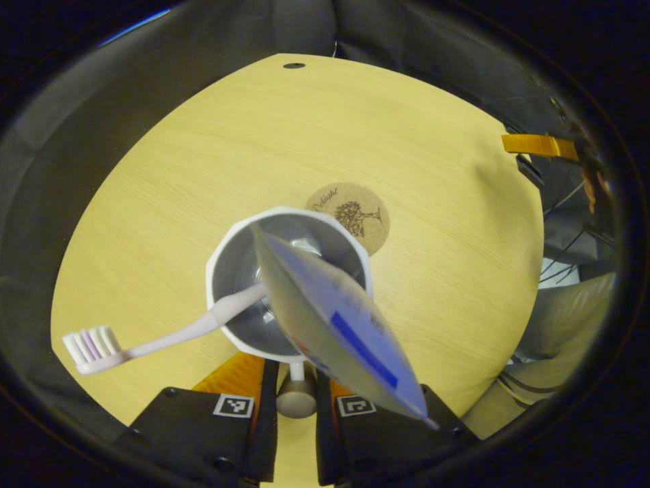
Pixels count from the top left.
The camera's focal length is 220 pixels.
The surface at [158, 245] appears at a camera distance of 19.6 cm.
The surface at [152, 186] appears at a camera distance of 21.1 cm.
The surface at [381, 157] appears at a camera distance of 23.5 cm.
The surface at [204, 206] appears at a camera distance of 21.0 cm.
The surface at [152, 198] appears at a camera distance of 20.8 cm.
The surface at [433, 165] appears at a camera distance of 23.8 cm.
